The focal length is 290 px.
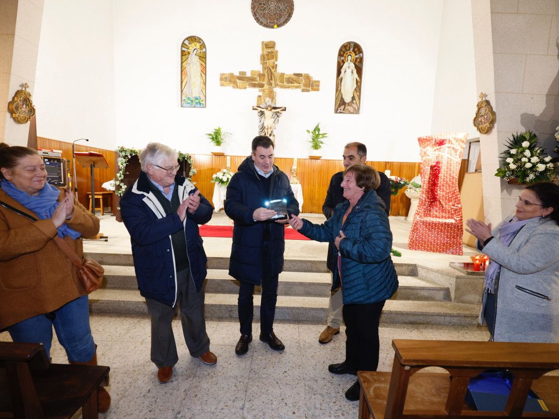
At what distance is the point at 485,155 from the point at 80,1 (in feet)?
29.1

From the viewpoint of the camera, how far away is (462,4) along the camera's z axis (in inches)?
267

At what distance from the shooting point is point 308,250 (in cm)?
431

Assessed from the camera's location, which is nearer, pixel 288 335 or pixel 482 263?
pixel 288 335

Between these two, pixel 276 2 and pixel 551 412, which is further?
pixel 276 2

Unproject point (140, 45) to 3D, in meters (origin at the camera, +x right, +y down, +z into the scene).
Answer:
(-3.93, -4.62, 8.01)

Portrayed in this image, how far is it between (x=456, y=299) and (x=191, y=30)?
29.0 feet

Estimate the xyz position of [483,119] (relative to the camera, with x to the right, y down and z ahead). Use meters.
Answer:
(2.50, -1.10, 3.49)

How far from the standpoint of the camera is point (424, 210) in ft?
15.3

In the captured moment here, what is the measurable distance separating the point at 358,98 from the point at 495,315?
7.35m

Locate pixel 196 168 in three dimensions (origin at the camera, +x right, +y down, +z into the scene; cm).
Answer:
(-243, -118, 828)

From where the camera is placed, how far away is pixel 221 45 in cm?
797

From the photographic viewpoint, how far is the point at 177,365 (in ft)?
7.34

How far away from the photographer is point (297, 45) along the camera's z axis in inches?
310

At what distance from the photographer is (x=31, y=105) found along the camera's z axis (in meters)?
3.62

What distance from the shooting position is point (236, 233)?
226 cm

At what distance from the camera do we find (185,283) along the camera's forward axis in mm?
2013

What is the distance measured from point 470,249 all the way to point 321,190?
13.2 ft

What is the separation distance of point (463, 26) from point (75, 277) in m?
8.78

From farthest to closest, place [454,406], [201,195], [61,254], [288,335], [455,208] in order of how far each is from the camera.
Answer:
[455,208] → [288,335] → [201,195] → [61,254] → [454,406]

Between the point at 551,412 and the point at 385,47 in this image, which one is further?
the point at 385,47

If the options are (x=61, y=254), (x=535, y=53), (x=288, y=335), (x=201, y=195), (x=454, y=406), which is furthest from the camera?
(x=535, y=53)

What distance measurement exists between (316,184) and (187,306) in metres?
6.53
